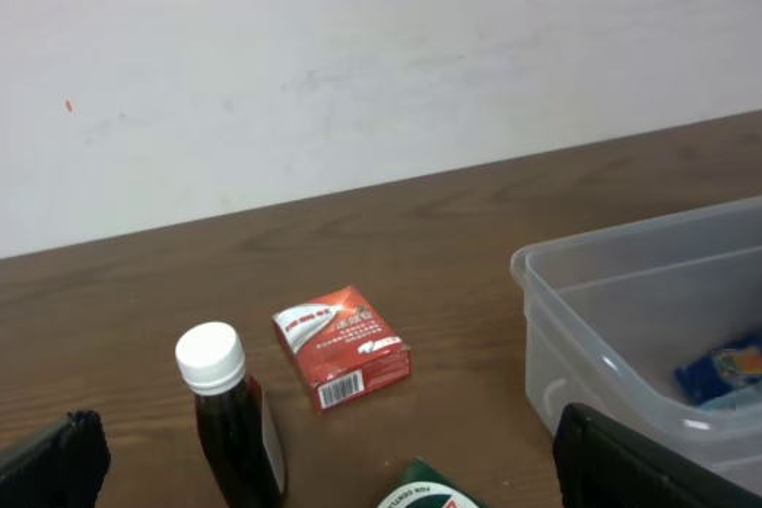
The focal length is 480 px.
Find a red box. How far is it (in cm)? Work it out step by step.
Position in the image: (342, 348)
Edges: (295, 365), (388, 327)
Apparent size = sqrt((388 - 295)**2 + (365 - 327)**2) = 100 px
Real size ~ 6.9 cm
Depth = focal length * real size / apparent size = 480 * 6.9 / 100 = 33.1 cm
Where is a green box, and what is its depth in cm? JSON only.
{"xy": [432, 502], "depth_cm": 22.6}
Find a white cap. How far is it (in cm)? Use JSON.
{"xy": [210, 355], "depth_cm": 21.8}
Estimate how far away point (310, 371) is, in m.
0.312
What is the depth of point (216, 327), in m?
0.231
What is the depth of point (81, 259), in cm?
57.1
